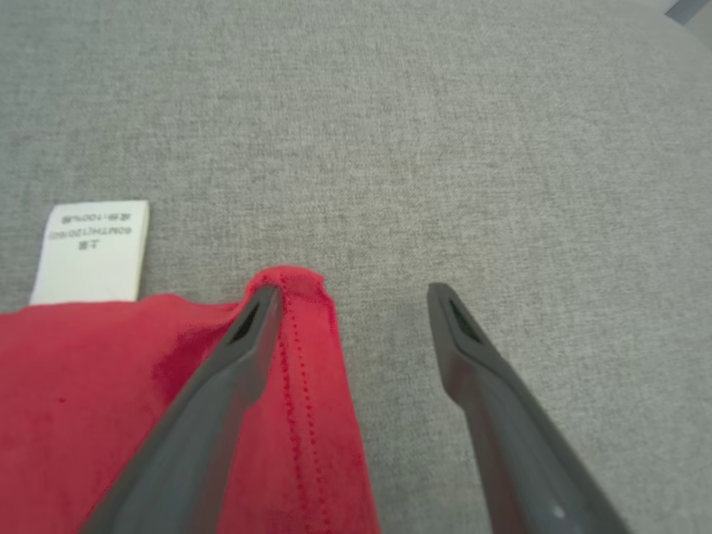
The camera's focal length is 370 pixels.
**Question:** Please give distance of the point at (129, 444) from the white care label located at (92, 252). Measure in centimetres. No need to be exact. Spell it out.
**Answer:** Five centimetres.

**Question:** Compare the depth of the point at (129, 444) and the point at (39, 97); which is closer to the camera?
**Answer:** The point at (129, 444).

**Question:** distance camera the point at (500, 463)
Measure in centimetres. No need to be exact. Spell it out.
**Answer:** Six centimetres.

